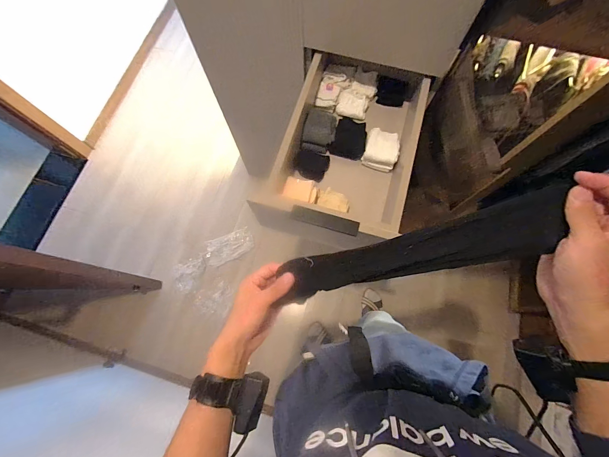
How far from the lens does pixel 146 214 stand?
161.1 cm

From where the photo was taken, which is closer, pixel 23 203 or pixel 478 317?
pixel 478 317

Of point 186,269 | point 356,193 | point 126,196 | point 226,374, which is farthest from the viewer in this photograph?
point 126,196

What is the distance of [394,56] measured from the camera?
697mm

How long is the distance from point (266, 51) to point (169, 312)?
132.5 centimetres

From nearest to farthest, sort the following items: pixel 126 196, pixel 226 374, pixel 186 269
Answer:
1. pixel 226 374
2. pixel 186 269
3. pixel 126 196

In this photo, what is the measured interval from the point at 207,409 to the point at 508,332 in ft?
4.409

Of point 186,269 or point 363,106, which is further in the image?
point 186,269

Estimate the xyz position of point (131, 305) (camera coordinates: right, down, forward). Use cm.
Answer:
(-87.4, 39.1, 143.1)

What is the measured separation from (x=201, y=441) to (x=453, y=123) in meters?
0.865

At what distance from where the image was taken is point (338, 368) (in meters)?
0.433

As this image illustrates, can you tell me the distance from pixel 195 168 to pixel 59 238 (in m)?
0.806

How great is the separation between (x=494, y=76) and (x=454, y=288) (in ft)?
2.926

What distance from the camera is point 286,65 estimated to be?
84.2 centimetres

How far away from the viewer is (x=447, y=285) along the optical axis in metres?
1.331

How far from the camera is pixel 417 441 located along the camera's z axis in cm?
25.6

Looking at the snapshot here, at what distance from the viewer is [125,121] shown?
172.0 centimetres

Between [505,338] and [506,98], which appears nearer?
[506,98]

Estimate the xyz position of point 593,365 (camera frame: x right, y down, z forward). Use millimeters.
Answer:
(295, 140, 289)

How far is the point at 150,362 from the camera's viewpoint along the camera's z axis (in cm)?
151.7

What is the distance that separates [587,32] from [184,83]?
5.995 ft

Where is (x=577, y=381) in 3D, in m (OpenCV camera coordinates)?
(0.289, 0.161, 0.299)

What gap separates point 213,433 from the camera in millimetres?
358
